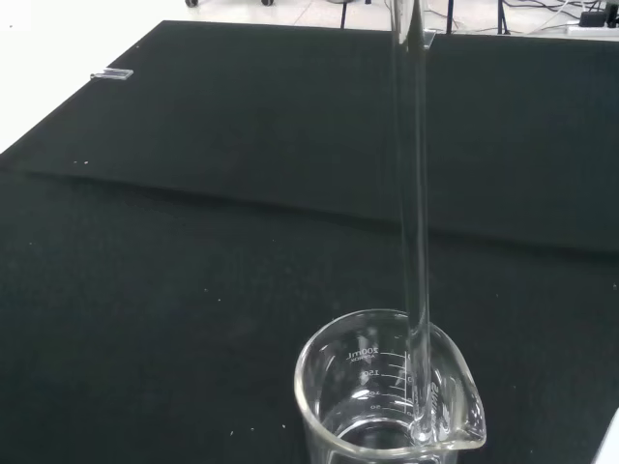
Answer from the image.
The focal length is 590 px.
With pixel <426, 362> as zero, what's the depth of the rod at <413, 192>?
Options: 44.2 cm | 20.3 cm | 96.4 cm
20.3 cm

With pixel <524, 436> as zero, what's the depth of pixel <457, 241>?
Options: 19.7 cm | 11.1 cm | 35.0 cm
11.1 cm

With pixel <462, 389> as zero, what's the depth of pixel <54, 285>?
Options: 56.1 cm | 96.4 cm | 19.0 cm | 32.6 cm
19.0 cm

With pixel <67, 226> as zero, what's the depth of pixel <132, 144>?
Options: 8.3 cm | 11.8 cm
8.3 cm

